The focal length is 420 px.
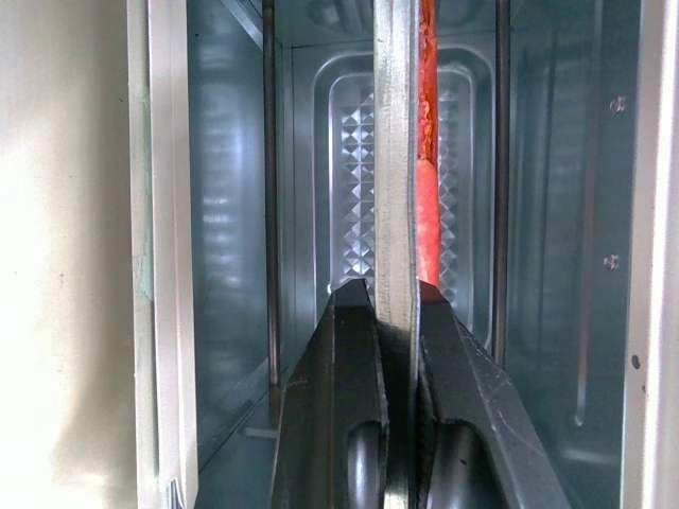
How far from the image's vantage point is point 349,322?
0.07 metres

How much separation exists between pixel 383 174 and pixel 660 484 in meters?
0.16

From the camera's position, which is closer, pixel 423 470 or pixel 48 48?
pixel 423 470

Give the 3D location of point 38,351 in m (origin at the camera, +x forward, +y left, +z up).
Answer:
(0.155, 0.112, -0.037)

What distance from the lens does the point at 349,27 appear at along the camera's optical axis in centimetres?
32.8

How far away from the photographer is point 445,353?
0.209 ft

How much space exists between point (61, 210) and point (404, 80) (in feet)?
0.52

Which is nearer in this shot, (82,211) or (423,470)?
(423,470)

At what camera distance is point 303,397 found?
0.06 m

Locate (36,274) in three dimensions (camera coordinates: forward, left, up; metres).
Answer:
(0.156, 0.114, -0.008)

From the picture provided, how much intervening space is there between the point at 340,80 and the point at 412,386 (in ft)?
1.12

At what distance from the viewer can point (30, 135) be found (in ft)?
0.52

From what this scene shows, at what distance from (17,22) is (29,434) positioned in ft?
0.50

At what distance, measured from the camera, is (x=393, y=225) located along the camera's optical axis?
6.6 cm

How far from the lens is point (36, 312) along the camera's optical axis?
155 millimetres

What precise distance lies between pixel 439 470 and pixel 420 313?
2.4cm

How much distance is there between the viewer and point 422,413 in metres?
0.06

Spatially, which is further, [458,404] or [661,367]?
[661,367]

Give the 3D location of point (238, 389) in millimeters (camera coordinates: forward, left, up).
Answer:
(283, 67, -92)

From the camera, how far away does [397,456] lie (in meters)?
0.07

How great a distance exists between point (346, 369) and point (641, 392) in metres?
0.14
